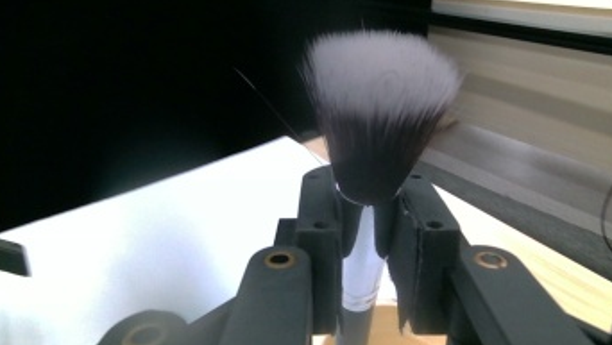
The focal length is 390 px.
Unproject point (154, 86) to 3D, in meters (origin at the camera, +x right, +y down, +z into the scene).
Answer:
(-0.303, -0.173, 0.797)

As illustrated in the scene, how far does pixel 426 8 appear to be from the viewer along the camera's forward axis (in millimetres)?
1207

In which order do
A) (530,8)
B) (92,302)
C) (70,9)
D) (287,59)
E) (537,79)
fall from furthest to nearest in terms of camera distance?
(537,79) → (530,8) → (287,59) → (70,9) → (92,302)

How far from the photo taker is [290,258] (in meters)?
0.070

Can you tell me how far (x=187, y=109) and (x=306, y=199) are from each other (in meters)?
0.822

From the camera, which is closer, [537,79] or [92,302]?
[92,302]

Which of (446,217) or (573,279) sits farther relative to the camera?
(573,279)

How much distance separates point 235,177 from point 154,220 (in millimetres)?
123

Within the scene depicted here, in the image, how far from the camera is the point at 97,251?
450 mm

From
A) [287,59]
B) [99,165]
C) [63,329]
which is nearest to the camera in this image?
[63,329]

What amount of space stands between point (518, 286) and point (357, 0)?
1.156 meters

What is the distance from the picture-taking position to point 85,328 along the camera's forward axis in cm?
35.9

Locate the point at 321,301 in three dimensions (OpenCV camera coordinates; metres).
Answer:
(0.003, 0.026, 0.079)

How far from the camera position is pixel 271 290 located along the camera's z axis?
0.061 m

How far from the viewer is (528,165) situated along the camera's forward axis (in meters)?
1.500

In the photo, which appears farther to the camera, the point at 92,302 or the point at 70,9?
the point at 70,9

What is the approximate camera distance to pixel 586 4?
108.4cm

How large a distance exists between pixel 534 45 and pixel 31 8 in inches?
53.98

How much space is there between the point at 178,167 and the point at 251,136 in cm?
19.4

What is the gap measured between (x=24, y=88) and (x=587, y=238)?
1.655 meters

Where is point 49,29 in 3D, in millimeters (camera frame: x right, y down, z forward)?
(-425, -237, 664)

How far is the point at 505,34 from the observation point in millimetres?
977

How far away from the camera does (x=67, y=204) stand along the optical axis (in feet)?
2.563
